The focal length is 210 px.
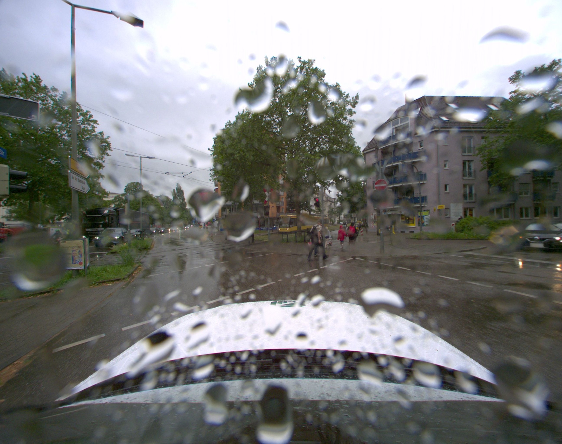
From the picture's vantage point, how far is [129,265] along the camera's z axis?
8.15 m

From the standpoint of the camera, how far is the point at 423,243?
554 inches

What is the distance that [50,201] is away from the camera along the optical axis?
24.2 m

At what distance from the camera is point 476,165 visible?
24573 mm

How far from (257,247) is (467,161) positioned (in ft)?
88.0

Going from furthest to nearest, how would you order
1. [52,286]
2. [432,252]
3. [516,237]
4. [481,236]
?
1. [481,236]
2. [516,237]
3. [432,252]
4. [52,286]

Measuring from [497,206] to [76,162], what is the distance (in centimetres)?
3613

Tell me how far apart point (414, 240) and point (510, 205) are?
18579 mm

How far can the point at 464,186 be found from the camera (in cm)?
2735

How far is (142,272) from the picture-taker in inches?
309

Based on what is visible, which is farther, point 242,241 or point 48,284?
point 242,241

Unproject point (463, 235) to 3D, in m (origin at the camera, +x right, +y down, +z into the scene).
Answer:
(14.38, 1.14, 16.99)

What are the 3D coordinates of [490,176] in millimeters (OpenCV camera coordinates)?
(20764, -4372, 21211)

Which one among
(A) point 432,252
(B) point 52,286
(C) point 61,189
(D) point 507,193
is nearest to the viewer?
(B) point 52,286

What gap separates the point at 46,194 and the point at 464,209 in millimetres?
45078

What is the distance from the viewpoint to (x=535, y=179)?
82.4ft

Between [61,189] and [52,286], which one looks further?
[61,189]

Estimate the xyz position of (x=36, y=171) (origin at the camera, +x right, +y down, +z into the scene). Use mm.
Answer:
(-20482, -4037, 17347)

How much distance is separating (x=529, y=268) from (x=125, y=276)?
502 inches

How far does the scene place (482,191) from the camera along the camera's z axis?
24.6 m

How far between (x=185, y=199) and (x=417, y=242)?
1209 inches

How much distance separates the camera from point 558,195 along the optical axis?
2530cm
